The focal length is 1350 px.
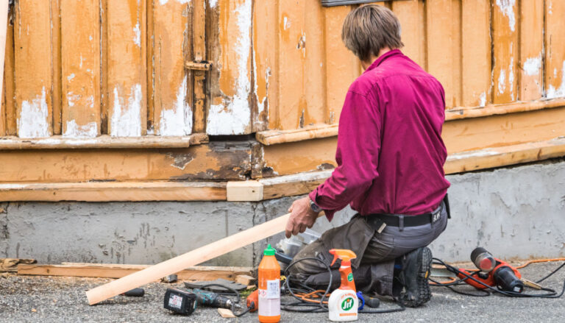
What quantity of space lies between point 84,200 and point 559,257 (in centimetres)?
440

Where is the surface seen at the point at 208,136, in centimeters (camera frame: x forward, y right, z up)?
(1074, -59, 20)

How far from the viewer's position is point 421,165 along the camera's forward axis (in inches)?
322

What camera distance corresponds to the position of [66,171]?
10.7 meters

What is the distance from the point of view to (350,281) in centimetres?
788

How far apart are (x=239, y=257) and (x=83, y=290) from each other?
1666 mm

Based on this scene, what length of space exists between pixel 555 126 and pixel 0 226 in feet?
17.3

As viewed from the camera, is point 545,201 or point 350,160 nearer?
point 350,160

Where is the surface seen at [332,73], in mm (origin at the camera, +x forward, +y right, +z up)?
(11273, 415, 739)

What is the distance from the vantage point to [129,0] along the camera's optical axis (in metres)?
10.4

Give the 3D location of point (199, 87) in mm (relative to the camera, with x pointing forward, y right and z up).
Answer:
(10625, -658, 586)

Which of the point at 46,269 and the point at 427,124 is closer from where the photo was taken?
the point at 427,124

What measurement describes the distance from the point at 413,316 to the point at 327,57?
363cm

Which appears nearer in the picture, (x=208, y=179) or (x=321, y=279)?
(x=321, y=279)

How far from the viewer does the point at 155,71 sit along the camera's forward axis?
10.6 meters

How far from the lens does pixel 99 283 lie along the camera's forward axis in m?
9.84

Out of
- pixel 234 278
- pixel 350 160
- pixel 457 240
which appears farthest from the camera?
pixel 457 240

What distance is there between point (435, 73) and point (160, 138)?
2.69 meters

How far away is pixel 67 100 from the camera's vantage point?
10562mm

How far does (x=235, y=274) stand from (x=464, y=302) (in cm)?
185

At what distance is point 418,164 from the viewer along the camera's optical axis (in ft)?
26.8

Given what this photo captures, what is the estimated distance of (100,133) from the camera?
10.7 meters

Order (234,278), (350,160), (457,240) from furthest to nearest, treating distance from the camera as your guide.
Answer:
(457,240) > (234,278) > (350,160)
